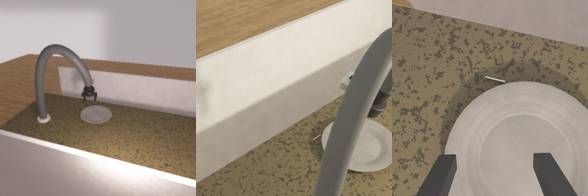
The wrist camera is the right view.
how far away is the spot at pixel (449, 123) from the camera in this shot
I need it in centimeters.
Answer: Roughly 24.9 centimeters.
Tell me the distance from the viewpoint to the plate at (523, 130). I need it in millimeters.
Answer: The camera is 239 millimeters from the plate at (523, 130).
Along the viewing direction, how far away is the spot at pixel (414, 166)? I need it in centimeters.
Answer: 23.8 centimeters from the camera.
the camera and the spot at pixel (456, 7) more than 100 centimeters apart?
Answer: No
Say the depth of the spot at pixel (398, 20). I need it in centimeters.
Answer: Close to 28.9 centimeters.
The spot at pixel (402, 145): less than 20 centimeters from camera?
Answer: No
